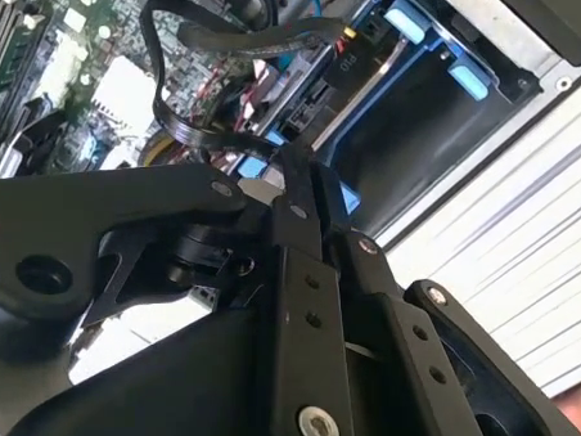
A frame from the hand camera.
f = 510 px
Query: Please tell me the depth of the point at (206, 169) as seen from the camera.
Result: Close to 11.8 cm.
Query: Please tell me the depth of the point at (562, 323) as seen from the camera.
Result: Close to 41.7 cm.
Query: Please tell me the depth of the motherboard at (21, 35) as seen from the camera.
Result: Close to 33.8 cm.
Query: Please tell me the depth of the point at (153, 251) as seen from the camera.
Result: Close to 10.7 cm.
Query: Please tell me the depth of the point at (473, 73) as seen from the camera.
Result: Close to 18.3 cm.
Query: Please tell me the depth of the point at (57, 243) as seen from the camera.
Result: Close to 7.6 cm.
